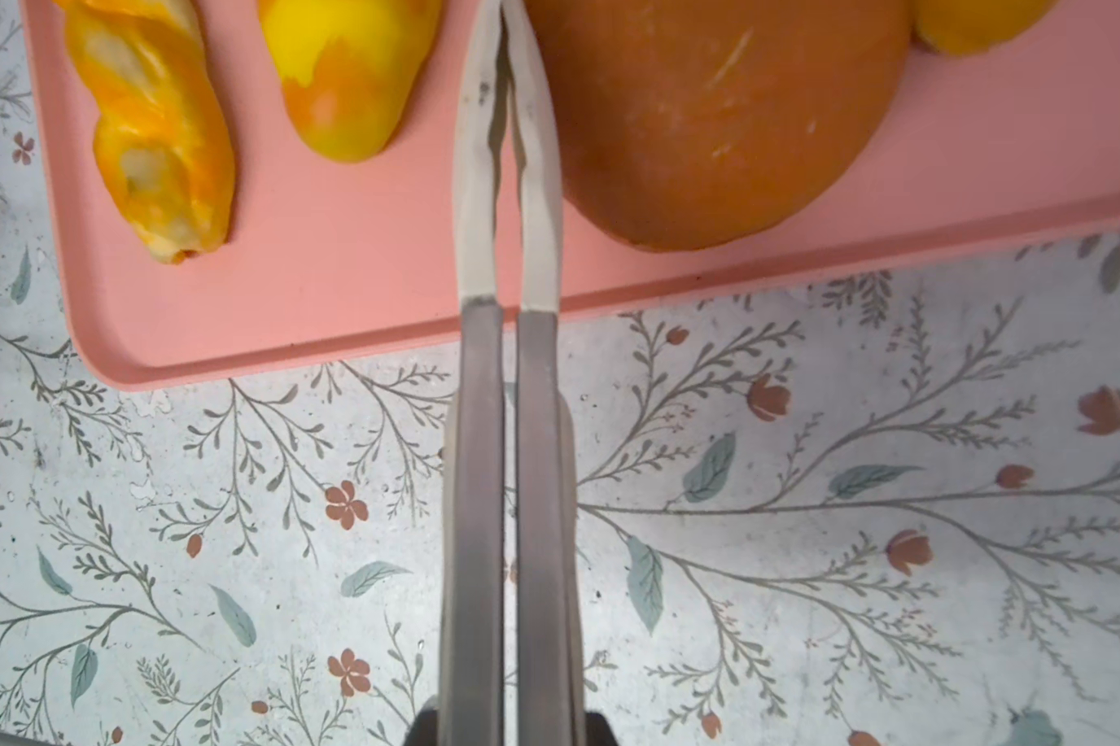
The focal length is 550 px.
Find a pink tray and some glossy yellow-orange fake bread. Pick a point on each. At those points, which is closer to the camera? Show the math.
Pink tray: pixel (1091, 128), depth: about 13.7 cm
Glossy yellow-orange fake bread: pixel (131, 20), depth: about 19.0 cm
Comparison: 13.7 < 19.0
Closer to the camera: pink tray
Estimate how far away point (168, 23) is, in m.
0.196
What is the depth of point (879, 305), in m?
0.156
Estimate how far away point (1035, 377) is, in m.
0.146
